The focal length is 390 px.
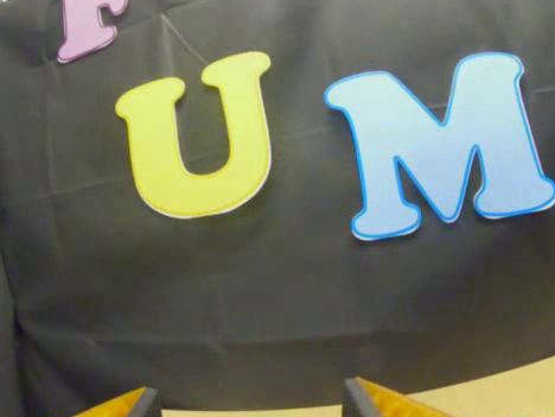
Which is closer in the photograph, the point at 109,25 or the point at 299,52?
the point at 299,52

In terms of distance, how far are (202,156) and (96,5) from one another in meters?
0.701

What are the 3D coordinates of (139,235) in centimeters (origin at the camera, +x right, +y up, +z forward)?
(-30.3, -6.8, 78.4)

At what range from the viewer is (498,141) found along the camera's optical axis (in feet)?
1.999

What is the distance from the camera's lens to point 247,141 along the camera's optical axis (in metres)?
0.740

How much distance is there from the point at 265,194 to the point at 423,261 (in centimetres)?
33.5

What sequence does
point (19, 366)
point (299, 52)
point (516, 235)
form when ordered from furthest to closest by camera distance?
1. point (19, 366)
2. point (299, 52)
3. point (516, 235)

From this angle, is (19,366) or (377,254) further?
(19,366)

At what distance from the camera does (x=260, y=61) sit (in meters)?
0.745

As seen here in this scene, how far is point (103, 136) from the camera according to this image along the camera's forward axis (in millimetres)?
837

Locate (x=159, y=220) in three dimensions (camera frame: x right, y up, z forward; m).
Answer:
(-0.252, -0.029, 0.775)

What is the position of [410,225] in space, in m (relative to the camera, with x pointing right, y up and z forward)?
(0.243, -0.034, 0.652)

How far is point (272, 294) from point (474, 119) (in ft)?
1.785

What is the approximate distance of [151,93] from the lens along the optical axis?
81.3cm

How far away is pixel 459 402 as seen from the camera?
23.22 inches

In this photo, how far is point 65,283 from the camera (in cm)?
82.7

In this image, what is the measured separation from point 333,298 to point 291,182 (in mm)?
262

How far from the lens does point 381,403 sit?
0.122 metres

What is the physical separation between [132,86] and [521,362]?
1.163 metres

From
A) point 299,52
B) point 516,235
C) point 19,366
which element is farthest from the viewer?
point 19,366

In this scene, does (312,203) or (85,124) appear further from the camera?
(85,124)

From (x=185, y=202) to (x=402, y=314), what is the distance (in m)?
0.504

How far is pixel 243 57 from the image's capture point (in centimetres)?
75.6
